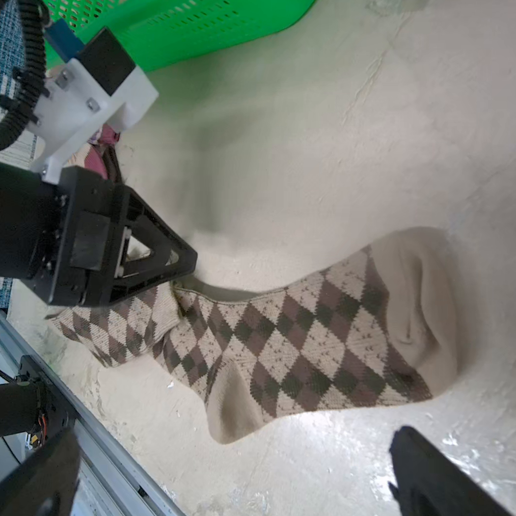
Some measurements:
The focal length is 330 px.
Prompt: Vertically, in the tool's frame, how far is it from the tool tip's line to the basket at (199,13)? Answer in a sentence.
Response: Offset is 5.1 in up.

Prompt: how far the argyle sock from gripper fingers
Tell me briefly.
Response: My estimate: 4.7 in.

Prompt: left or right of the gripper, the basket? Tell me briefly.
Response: My answer: left.

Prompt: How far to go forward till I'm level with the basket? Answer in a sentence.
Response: I'd say 8.3 in.

